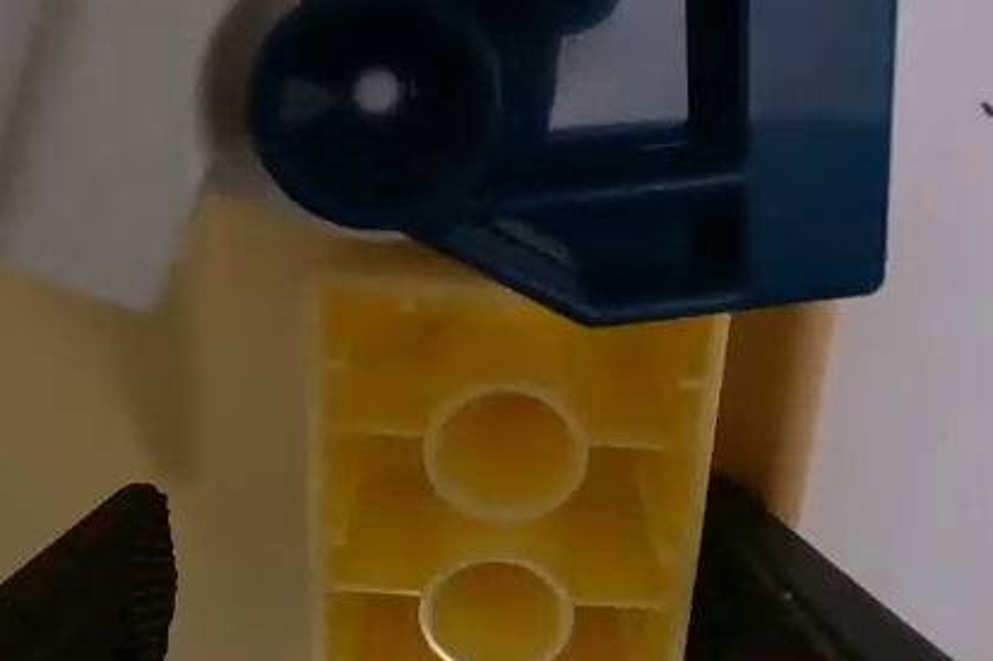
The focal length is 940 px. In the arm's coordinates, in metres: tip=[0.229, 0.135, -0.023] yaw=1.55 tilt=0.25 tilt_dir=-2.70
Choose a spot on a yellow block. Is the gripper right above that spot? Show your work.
Yellow block: at (508, 530)
Going straight down, the gripper lands at: (424, 532)
Error right in the image ≈ 0.008 m
Error up in the image ≈ 0.009 m
Image right, in the arm's axes = (cos(yaw), sin(yaw)) = (cos(1.55), sin(1.55)) = (0.021, 1.000)
Image up, in the arm's axes = (-sin(yaw), cos(yaw)) = (-1.000, 0.021)
Move = error right · image right + error up · image up = 0.008 · (0.021, 1.000) + 0.009 · (-1.000, 0.021) = (-0.009, 0.008) m
Goal = tip + move = (0.229, 0.135) + (-0.009, 0.008) = (0.220, 0.143) m
Distance to move = √((-0.009)² + 0.008²) = 0.012 m
Lined up (within 0.02 m)? 0.012 < 0.02, so yes
